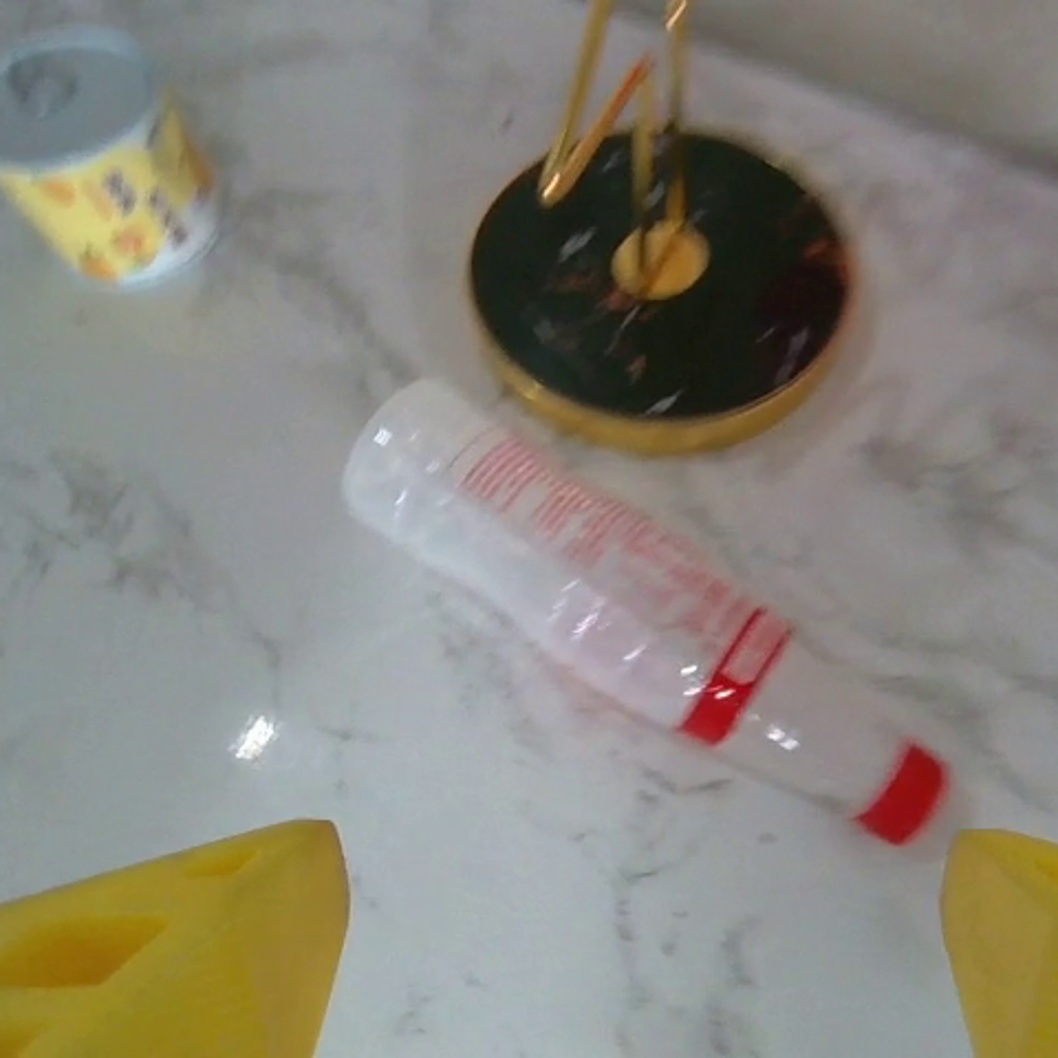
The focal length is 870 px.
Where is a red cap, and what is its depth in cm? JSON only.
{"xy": [913, 792], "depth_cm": 24.9}
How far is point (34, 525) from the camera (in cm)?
32.1
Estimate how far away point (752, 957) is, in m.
0.258
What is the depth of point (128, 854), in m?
0.273
